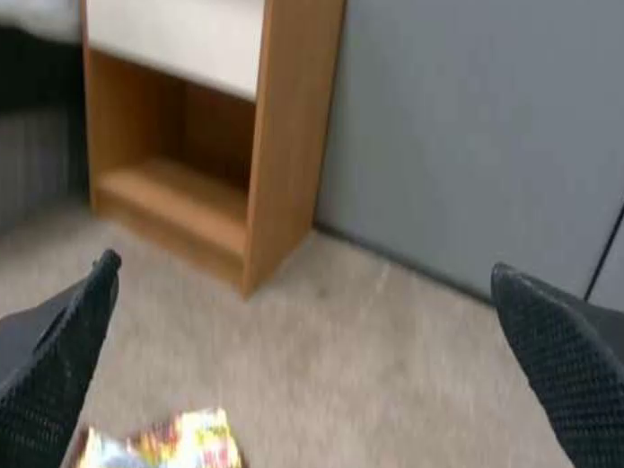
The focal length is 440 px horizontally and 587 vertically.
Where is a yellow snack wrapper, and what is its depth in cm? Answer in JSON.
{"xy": [158, 451], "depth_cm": 50.5}
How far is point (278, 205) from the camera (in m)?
0.80
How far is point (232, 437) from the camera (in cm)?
55.7
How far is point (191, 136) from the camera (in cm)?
107.6
